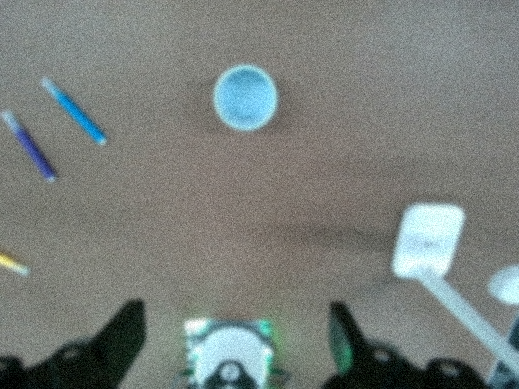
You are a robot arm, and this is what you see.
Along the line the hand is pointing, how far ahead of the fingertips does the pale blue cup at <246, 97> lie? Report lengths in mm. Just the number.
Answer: 393
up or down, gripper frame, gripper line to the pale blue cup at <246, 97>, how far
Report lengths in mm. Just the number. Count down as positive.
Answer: -183
